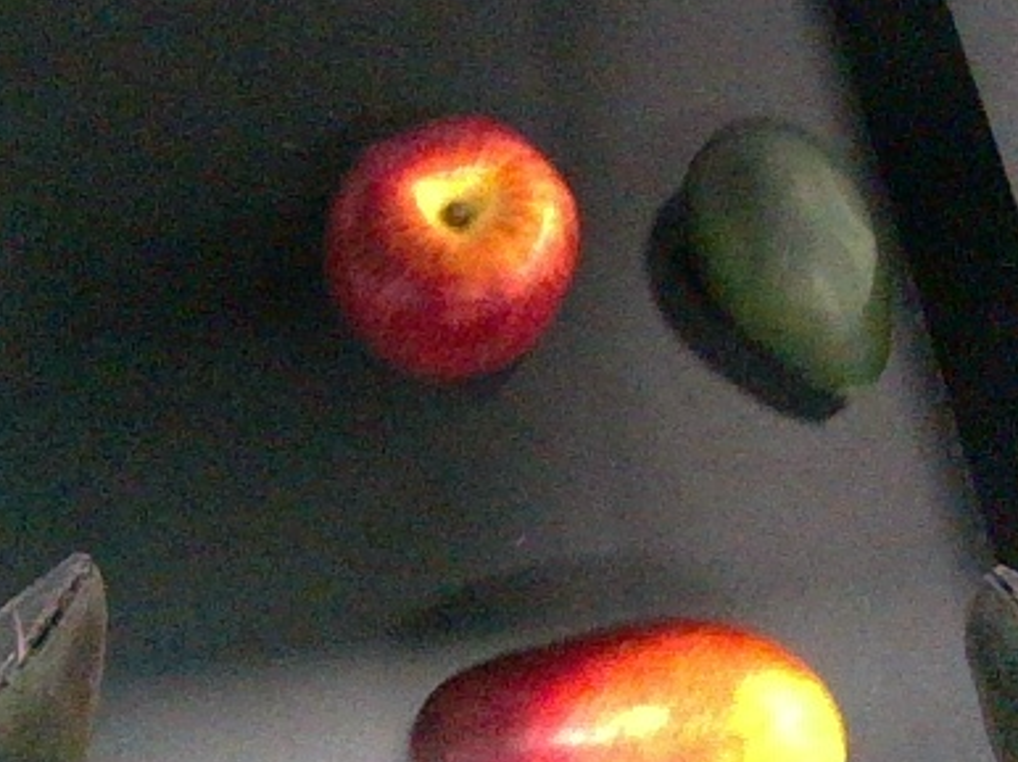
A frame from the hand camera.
Which direction would be a mistaken instruction for sliding from the dark green fruit at (789,257) over to the apple in this image, left or right? -> right
If I tell someone standing where the camera is to look left of the apple to find the red-yellow oblong fruit at (631,744), is that correct advice? -> no
Which would survive longer if the image were gradually cropped from the right: the red-yellow oblong fruit at (631,744) or the dark green fruit at (789,257)? -> the red-yellow oblong fruit
